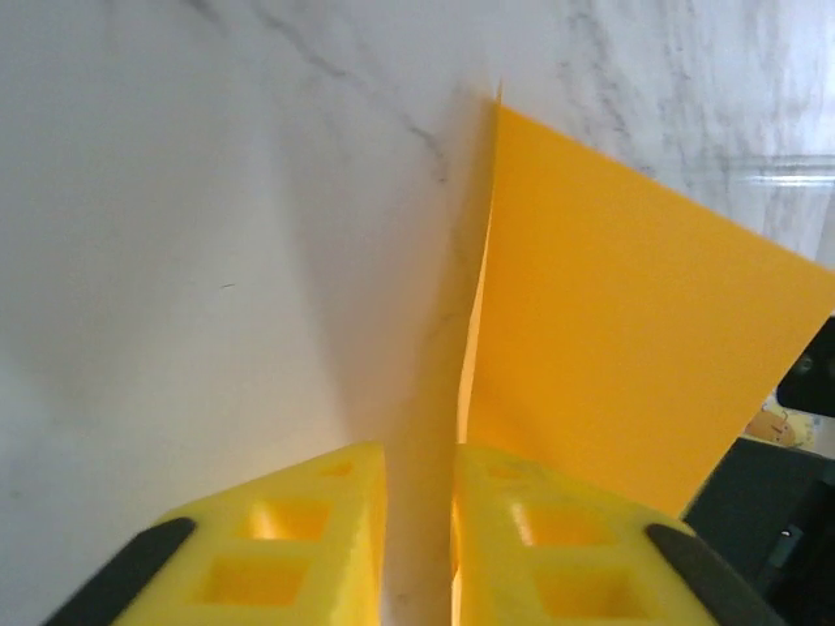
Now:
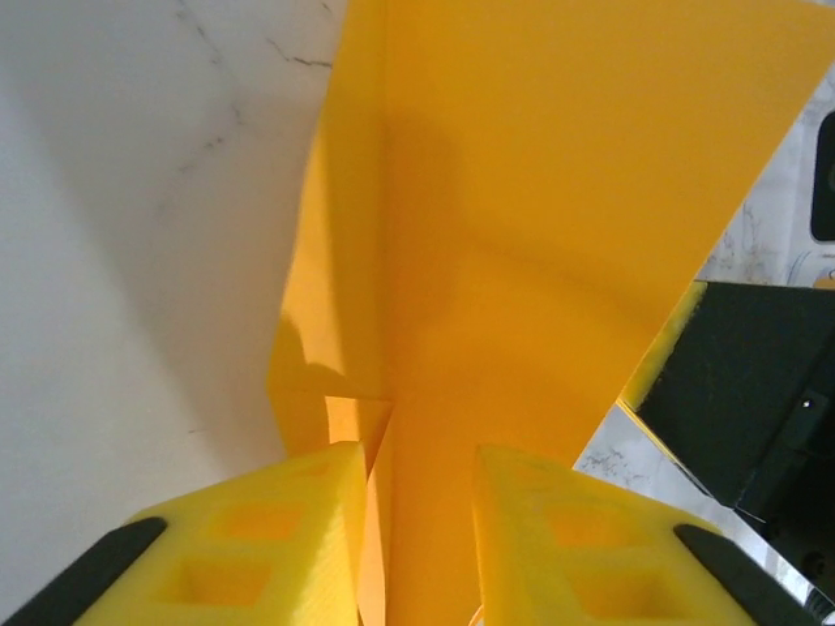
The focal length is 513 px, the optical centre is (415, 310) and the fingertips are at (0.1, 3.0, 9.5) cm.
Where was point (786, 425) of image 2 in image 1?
[775, 549]
